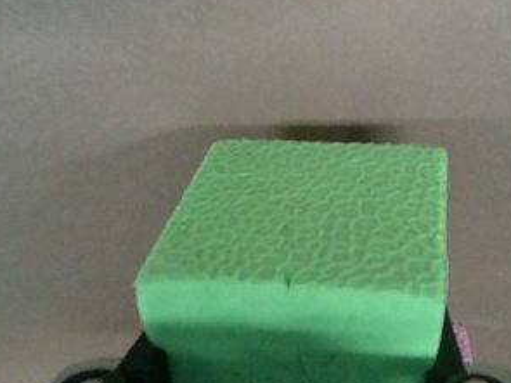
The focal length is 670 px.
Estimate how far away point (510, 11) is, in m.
0.182
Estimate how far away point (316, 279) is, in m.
0.121
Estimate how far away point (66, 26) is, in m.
0.185
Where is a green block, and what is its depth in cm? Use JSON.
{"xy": [293, 283], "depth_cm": 12.0}
